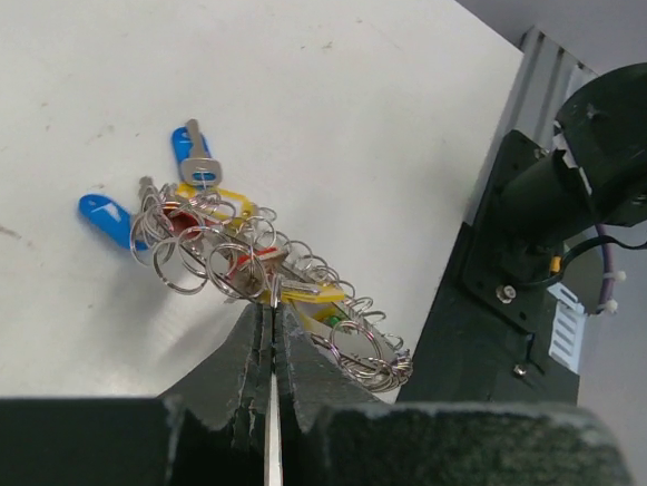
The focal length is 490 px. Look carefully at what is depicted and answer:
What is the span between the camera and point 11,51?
288 mm

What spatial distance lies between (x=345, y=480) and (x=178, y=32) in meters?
0.382

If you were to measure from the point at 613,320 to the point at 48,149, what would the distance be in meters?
0.445

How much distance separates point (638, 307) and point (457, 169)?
204 mm

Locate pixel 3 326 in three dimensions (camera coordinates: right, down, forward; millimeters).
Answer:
(-156, 41, 221)

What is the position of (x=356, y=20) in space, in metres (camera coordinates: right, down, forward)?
(0.029, -0.204, 0.452)

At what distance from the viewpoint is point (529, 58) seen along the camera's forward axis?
550 mm

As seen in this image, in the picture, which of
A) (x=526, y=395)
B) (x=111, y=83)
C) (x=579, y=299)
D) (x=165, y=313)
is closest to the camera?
(x=165, y=313)

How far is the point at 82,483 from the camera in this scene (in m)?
0.029

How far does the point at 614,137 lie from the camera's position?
30.2 cm

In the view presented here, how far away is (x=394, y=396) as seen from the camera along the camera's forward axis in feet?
0.970

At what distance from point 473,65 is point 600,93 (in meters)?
0.205

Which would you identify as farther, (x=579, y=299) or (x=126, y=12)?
(x=579, y=299)

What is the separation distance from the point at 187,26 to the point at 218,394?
0.351 meters

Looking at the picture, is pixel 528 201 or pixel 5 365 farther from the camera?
pixel 528 201

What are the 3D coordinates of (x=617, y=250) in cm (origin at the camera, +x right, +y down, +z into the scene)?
(27.0, 0.7, 47.0)

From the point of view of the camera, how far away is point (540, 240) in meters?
0.377

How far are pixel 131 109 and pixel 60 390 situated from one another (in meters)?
0.181

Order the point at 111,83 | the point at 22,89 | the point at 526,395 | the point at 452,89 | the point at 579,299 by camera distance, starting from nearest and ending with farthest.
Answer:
the point at 22,89
the point at 111,83
the point at 526,395
the point at 579,299
the point at 452,89

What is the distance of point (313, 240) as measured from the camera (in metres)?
0.323

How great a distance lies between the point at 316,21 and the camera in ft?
1.399

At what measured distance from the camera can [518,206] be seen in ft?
1.229

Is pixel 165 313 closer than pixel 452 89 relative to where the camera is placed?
Yes
